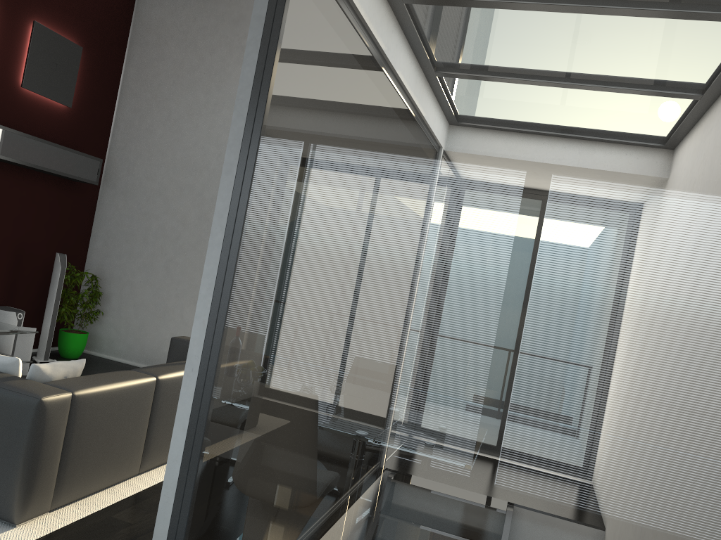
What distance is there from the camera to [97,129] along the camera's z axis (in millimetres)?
7366

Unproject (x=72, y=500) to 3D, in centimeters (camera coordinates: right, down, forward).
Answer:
(-158, 126, 341)

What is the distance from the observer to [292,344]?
192cm

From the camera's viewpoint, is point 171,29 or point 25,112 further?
point 171,29

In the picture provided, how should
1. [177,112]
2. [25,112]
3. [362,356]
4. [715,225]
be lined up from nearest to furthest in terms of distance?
[715,225]
[362,356]
[25,112]
[177,112]

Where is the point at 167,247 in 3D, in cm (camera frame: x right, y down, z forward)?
(-225, -26, 727)

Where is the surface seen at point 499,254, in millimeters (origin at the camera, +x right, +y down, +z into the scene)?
(392, -43, 1761)

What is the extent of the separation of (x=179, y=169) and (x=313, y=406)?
5.96 metres

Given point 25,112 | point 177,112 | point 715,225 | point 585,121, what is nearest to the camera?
point 715,225

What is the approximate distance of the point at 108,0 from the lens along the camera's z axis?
716 centimetres

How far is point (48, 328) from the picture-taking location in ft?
21.5

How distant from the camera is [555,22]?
1755mm

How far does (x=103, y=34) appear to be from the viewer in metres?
7.18

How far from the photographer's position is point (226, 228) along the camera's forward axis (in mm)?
1999

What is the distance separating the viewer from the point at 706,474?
159cm

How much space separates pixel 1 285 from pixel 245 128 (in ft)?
18.4

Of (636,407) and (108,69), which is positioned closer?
(636,407)

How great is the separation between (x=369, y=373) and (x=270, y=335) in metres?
0.33

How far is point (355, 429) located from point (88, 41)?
22.0ft

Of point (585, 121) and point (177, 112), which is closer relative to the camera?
point (585, 121)

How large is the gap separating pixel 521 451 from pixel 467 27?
4.00 feet

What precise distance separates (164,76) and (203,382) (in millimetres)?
6318

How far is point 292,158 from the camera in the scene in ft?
6.41
